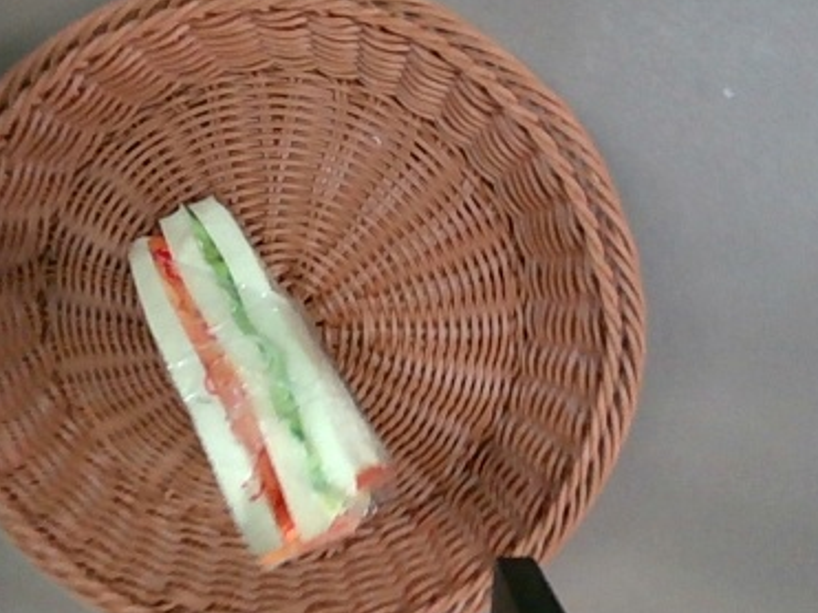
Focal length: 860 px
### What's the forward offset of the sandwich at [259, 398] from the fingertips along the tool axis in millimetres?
138 mm

